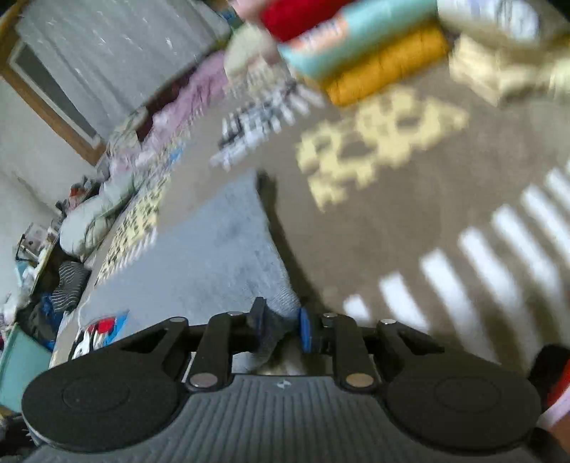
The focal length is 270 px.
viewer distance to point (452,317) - 9.2 centimeters
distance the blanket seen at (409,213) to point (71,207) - 211.9 centimeters
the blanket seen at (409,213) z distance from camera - 13.7 centimeters
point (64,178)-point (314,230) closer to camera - point (314,230)
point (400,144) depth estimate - 17.1 centimeters
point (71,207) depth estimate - 148.7 centimeters
